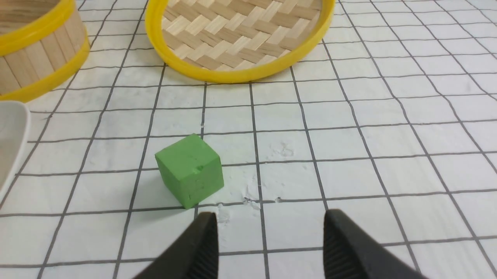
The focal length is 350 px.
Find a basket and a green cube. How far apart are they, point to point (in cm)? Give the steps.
Basket: at (226, 41), depth ≈ 41.3 cm
Green cube: at (188, 161), depth ≈ 24.3 cm
Gap in the image plane ≈ 13.4 cm
Depth gap = 41.3 - 24.3 = 17.0 cm
Distance = sqrt(gap in the image plane^2 + depth gap^2) = sqrt(13.4^2 + 17.0^2) = 21.6 cm
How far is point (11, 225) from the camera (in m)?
0.251
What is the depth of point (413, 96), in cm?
34.9
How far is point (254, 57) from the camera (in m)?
0.397
